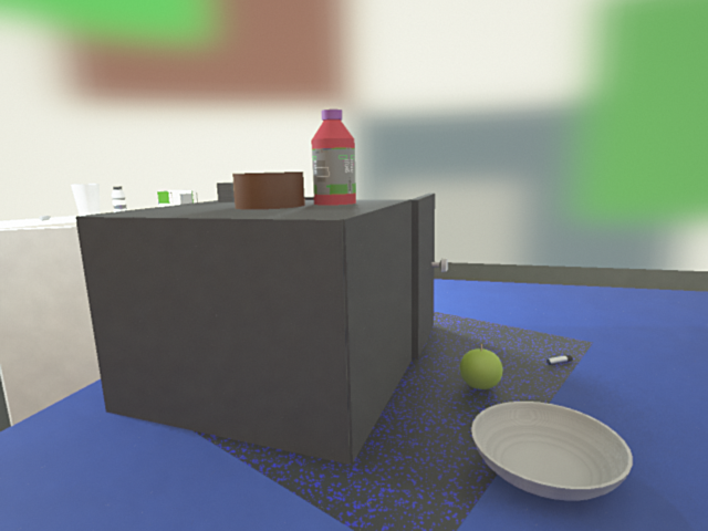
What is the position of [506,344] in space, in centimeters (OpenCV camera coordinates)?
(27.6, 14.4, 81.1)

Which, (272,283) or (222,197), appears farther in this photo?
(222,197)

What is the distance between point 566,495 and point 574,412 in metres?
0.139

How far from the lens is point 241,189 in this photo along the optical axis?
594 mm

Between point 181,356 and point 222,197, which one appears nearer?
point 181,356

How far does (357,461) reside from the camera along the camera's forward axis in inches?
19.55

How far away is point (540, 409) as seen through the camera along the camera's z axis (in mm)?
534

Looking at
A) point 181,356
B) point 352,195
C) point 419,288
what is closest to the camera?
point 181,356

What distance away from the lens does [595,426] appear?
1.621 ft

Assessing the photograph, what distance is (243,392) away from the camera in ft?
1.718

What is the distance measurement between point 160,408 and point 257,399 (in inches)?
5.98

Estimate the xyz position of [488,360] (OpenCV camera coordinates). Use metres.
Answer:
(0.190, 0.134, 0.630)

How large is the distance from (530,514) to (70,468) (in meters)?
0.489

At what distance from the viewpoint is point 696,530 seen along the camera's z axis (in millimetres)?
392

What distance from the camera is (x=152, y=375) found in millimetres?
571

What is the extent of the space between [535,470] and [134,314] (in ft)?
1.638

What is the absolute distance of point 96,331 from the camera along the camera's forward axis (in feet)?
1.935
